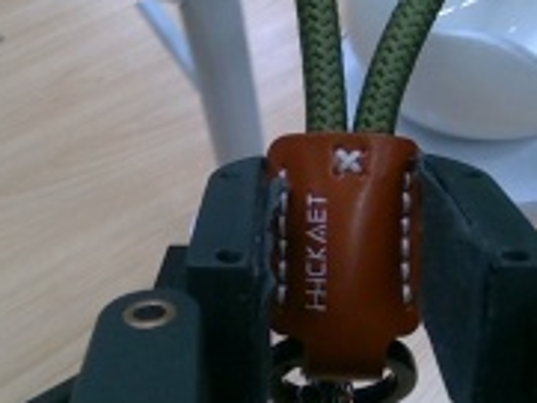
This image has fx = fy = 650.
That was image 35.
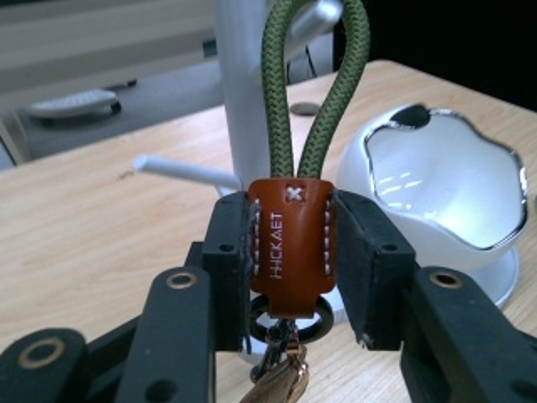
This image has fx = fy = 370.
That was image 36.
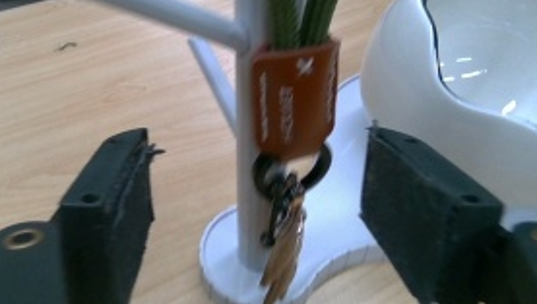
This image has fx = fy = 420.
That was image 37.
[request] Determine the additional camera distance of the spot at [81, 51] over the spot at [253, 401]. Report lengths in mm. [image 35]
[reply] 325 mm
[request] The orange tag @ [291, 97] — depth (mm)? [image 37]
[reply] 118 mm
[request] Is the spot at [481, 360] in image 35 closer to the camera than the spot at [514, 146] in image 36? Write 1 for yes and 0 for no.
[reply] 1
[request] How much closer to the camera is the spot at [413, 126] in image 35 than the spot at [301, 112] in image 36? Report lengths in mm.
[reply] 227 mm
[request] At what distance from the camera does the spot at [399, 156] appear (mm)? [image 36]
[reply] 311 mm
